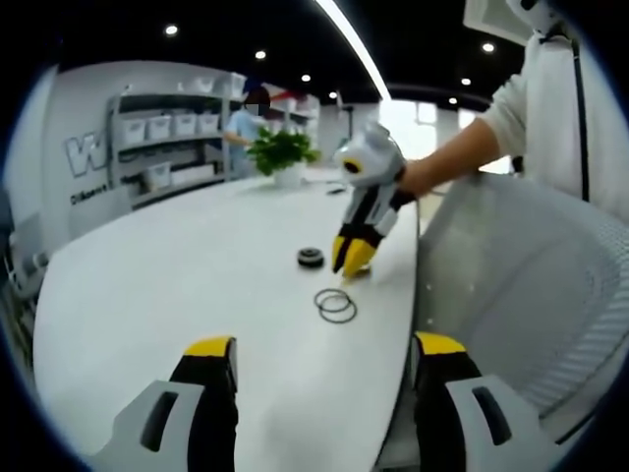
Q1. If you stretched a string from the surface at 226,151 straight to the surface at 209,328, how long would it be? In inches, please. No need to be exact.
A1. ~106 in.

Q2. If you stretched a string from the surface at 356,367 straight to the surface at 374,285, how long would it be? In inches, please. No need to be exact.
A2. ~5 in.

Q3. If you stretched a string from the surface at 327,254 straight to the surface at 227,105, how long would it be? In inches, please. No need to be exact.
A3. ~108 in.

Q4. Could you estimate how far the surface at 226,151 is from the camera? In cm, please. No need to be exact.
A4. ~232 cm.

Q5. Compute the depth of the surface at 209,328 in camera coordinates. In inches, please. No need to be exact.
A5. ~8 in.

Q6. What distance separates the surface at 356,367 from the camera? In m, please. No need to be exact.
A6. ~0.16 m.

